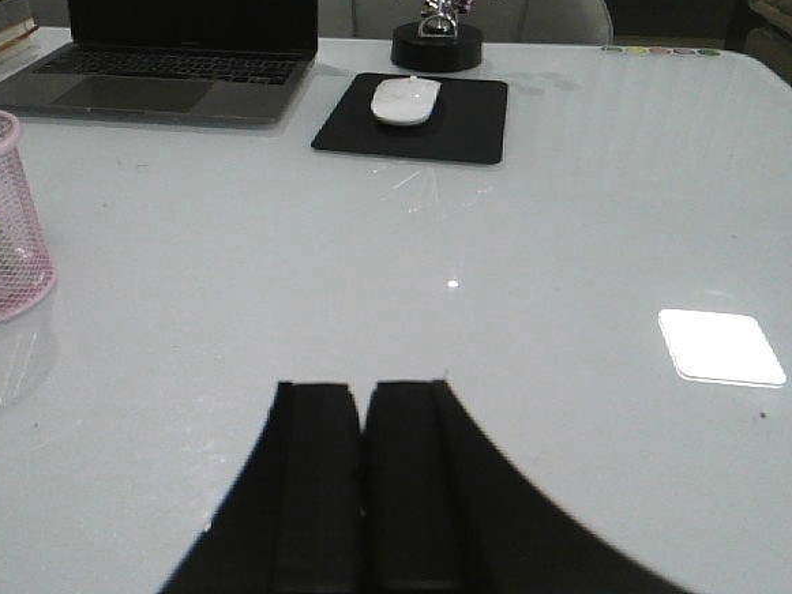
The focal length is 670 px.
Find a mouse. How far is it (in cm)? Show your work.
Pixel: (402, 102)
Opposite edges: (372, 100), (435, 100)
Size in the image = 435 − 372 = 63 px
Actual size ≈ 5.8 cm
Distance from the camera = focal length × actual size ÷ size in the image = 670 × 5.8 ÷ 63 = 61.7 cm
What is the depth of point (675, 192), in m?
0.512
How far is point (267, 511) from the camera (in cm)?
8.1
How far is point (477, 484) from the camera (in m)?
0.085
